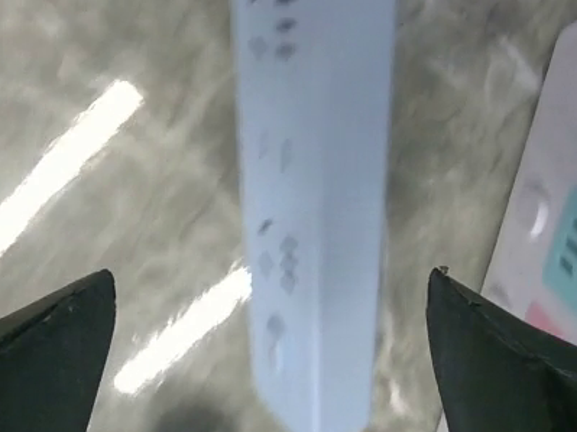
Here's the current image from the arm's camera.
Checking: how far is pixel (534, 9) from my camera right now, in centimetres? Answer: About 18.1 centimetres.
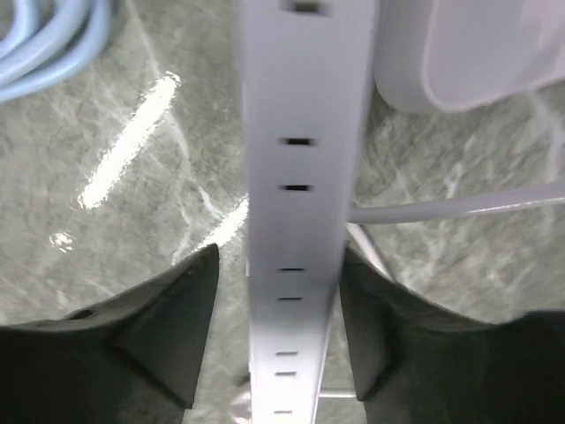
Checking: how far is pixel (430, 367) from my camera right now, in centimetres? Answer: About 5.2 centimetres.
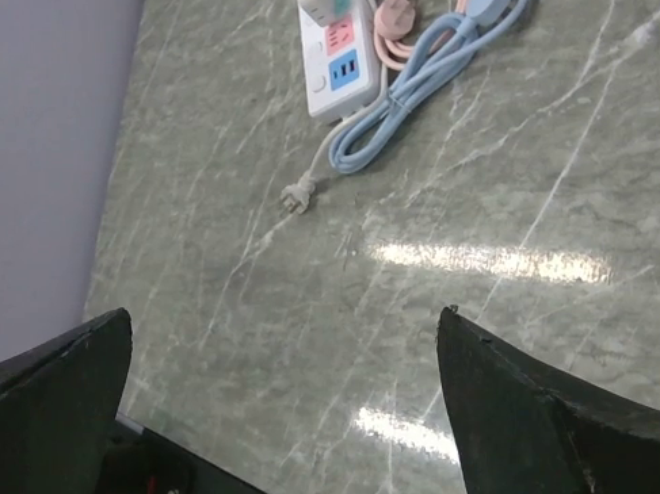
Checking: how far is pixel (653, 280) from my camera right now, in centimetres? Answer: About 36.2 centimetres.
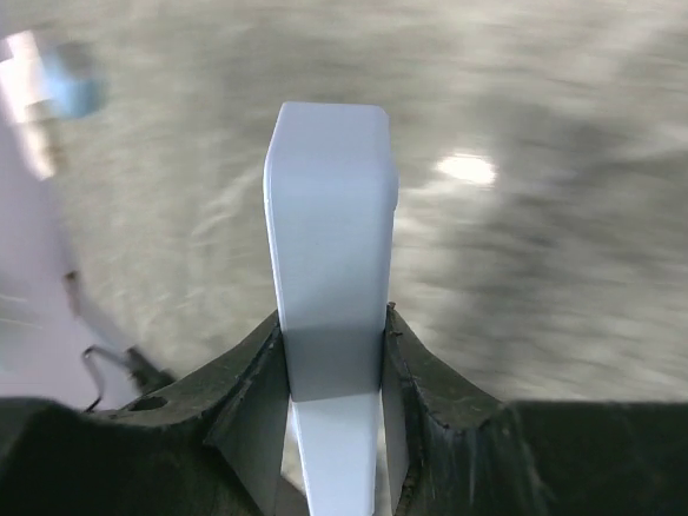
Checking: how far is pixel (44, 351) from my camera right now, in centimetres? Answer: About 71.7 centimetres.
